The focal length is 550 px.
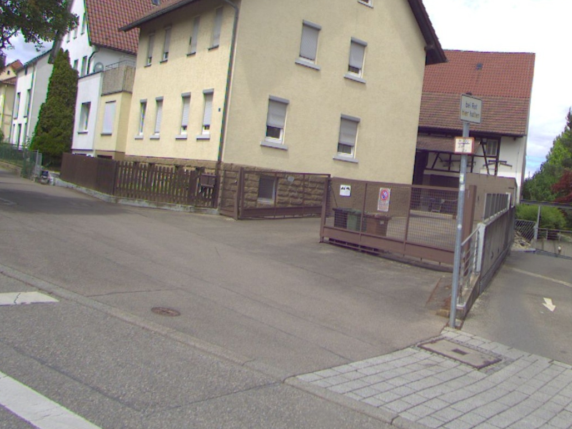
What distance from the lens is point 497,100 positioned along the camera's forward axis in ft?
125

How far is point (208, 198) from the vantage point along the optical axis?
63.8ft

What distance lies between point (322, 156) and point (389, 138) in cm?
358

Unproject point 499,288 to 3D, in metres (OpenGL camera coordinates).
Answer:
(4.66, -1.57, -11.53)

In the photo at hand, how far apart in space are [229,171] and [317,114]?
4.18 metres

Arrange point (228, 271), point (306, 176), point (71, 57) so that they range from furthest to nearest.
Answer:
point (71, 57) → point (306, 176) → point (228, 271)

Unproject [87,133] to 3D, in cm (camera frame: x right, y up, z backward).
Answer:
(-1033, 415, -3082)

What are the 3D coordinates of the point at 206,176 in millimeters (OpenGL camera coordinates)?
(-2541, 1188, -18549)

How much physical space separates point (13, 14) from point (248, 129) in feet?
24.8

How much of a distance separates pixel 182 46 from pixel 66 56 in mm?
13634

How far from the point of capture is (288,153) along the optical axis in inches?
793

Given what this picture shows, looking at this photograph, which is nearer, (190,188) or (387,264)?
(387,264)

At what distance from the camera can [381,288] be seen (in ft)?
29.4

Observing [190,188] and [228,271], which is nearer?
[228,271]

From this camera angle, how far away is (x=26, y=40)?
1623 cm

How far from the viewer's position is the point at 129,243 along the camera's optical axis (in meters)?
11.0

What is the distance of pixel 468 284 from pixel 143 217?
1001 cm

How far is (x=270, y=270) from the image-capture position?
9.65 meters

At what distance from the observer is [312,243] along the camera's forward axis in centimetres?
1382

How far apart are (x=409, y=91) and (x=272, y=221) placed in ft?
29.9

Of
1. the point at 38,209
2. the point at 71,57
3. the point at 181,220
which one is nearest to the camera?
the point at 38,209

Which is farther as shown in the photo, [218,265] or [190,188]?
[190,188]

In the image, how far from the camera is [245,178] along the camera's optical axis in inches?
718
